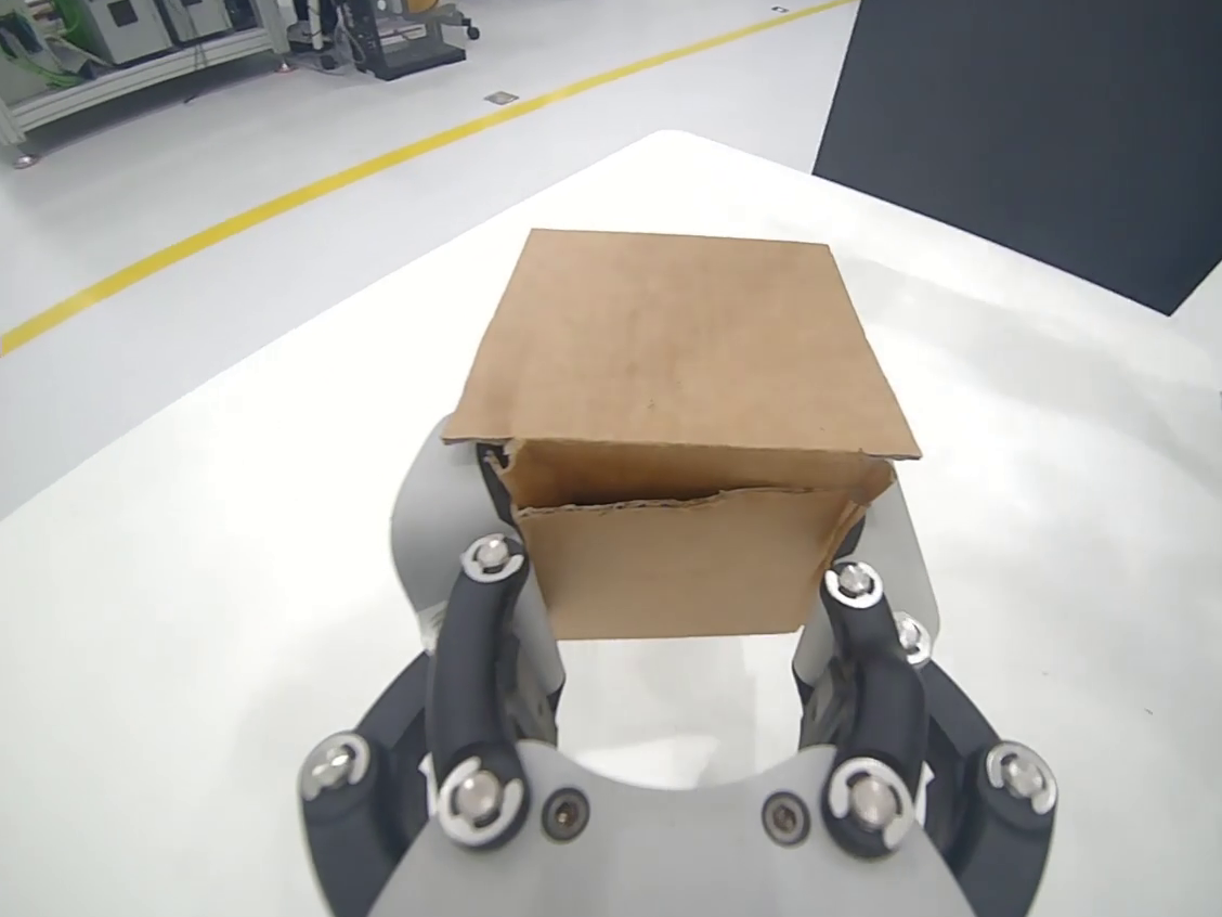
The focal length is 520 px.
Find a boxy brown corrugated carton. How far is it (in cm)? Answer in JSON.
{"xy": [696, 410], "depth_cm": 9.6}
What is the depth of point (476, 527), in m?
0.090
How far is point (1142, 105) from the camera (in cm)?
73.0
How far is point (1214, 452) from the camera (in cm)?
35.0
